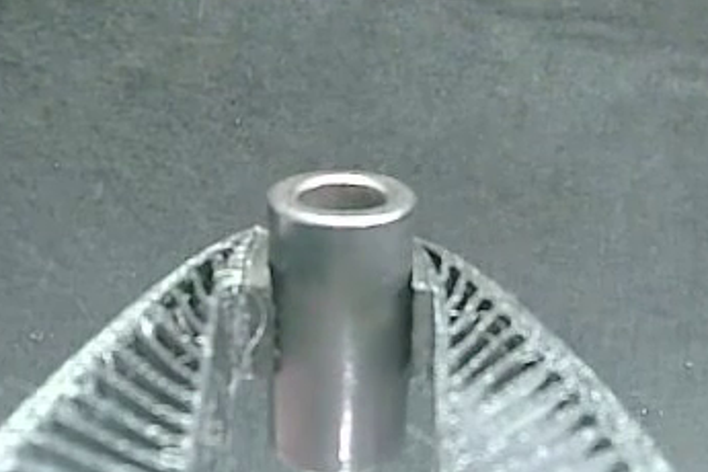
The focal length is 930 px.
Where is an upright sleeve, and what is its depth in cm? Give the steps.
Position in the image: (341, 341)
Edge pixels: (273, 326), (413, 326)
Size in the image = 413 - 273 = 140 px
Real size ≈ 1.9 cm
Distance = focal length * real size / size in the image = 930 * 1.9 / 140 = 12.6 cm
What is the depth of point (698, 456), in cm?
27.7
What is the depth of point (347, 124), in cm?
28.3
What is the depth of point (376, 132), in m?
0.28
